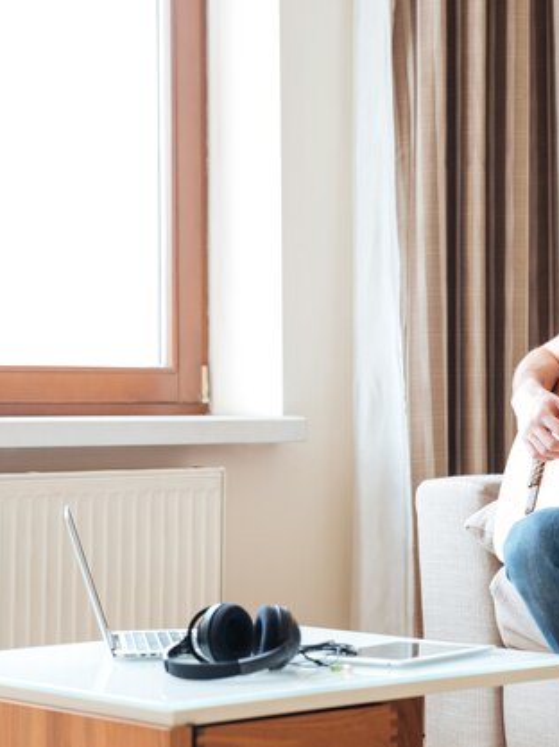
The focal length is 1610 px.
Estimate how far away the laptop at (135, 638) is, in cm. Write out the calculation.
Opposite edges: (63, 510), (182, 638)
Actual span: about 20.8 cm
Span in pixels = sqrt((182 - 63)^2 + (638 - 510)^2) = 175 px
Distance = focal length * actual span / span in pixels = 1610 * 20.8 / 175 = 191.4 cm
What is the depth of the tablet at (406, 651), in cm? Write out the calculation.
Opposite edges: (355, 652), (485, 652)
Actual span: about 14.4 cm
Span in pixels = 485 - 355 = 130 px
Distance = focal length * actual span / span in pixels = 1610 * 14.4 / 130 = 178.3 cm
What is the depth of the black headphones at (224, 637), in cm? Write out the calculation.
Opposite edges: (167, 651), (299, 651)
Actual span: about 14.0 cm
Span in pixels = 299 - 167 = 132 px
Distance = focal length * actual span / span in pixels = 1610 * 14.0 / 132 = 170.8 cm
